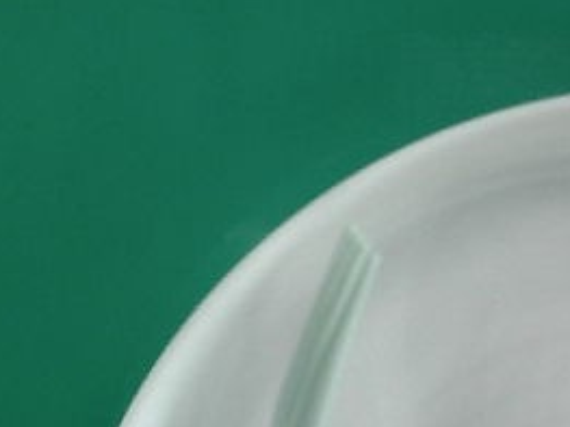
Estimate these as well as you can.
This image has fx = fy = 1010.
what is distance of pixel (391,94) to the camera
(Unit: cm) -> 17 cm
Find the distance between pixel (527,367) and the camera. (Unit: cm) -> 17 cm
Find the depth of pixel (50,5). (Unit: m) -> 0.16 m
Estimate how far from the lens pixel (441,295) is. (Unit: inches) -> 7 in
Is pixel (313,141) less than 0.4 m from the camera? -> yes
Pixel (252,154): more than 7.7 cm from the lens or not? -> yes
